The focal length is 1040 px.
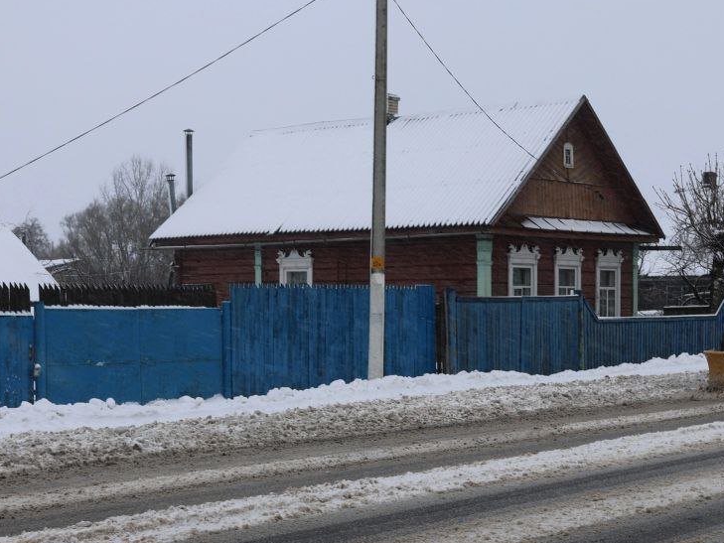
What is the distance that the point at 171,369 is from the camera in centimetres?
1524

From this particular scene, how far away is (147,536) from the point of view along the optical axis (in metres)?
7.04

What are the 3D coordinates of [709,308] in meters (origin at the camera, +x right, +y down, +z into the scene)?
(9.42, 1.00, 27.53)

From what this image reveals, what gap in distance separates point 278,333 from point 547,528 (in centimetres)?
971

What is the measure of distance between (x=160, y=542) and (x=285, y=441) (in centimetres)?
493

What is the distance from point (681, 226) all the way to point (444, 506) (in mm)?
27824

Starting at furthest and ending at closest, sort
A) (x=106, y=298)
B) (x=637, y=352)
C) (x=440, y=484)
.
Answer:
(x=106, y=298), (x=637, y=352), (x=440, y=484)

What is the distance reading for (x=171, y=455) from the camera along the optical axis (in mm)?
10934

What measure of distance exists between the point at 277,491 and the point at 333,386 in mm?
7625

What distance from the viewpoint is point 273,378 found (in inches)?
642

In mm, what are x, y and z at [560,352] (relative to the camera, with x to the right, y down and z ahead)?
(3837, 1576, 19846)

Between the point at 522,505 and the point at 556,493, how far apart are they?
583 millimetres

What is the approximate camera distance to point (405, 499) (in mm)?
8168

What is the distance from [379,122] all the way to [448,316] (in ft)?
12.6

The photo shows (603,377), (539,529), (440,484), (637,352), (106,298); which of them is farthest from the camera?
(106,298)

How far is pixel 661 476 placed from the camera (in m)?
9.00

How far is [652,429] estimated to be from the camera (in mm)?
12229

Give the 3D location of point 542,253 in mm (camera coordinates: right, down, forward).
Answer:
(4547, -448, 25848)

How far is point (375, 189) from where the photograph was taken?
16627 millimetres

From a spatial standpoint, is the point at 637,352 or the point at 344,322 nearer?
the point at 344,322

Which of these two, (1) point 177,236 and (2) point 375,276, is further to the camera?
(1) point 177,236

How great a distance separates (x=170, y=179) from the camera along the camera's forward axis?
6028 cm

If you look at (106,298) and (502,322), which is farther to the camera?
(106,298)
